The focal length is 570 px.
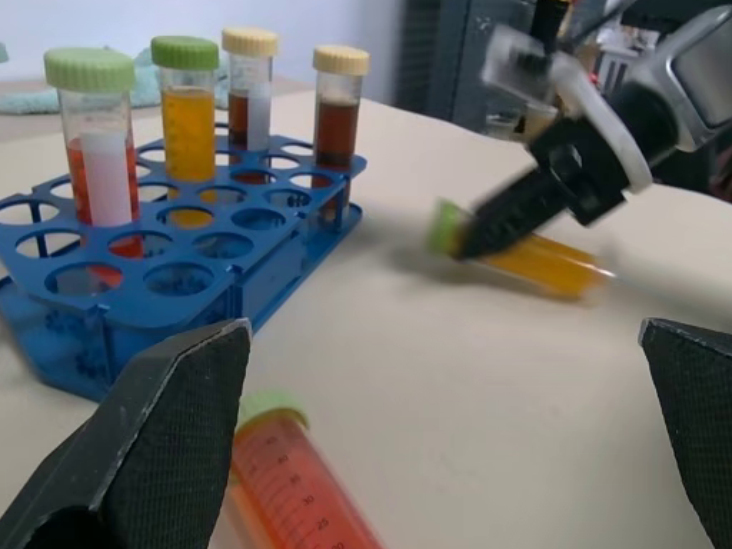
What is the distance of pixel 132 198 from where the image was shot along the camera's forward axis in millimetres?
271

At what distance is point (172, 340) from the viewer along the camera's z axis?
0.083 m

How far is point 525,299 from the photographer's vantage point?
341 millimetres

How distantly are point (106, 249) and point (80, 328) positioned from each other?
39 mm

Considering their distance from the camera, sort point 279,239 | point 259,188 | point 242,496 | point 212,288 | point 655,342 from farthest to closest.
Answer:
point 259,188 → point 279,239 → point 212,288 → point 242,496 → point 655,342

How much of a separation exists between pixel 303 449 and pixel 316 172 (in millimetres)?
220

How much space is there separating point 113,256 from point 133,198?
0.039 metres

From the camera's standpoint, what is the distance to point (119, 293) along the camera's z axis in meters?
0.224

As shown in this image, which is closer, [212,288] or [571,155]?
[212,288]

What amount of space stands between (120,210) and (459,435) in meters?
0.185

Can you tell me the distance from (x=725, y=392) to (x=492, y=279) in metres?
0.288

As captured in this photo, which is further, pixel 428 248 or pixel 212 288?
pixel 428 248

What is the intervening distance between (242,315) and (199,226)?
6.6cm

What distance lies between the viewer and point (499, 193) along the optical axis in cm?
32.0

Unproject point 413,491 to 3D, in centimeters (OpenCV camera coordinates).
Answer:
(1.8, 8.1, 20.7)

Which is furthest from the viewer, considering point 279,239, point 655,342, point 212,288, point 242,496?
point 279,239

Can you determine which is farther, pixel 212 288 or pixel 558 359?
pixel 558 359

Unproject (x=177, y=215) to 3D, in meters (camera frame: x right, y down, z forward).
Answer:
(-0.097, -0.031, 0.298)

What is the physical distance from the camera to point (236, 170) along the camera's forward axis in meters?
0.357

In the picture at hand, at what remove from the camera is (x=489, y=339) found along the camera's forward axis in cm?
29.9

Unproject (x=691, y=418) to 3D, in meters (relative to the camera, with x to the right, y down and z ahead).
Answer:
(0.049, 0.022, 0.081)

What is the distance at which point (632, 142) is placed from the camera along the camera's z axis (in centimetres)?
29.0

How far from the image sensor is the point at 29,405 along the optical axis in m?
0.226
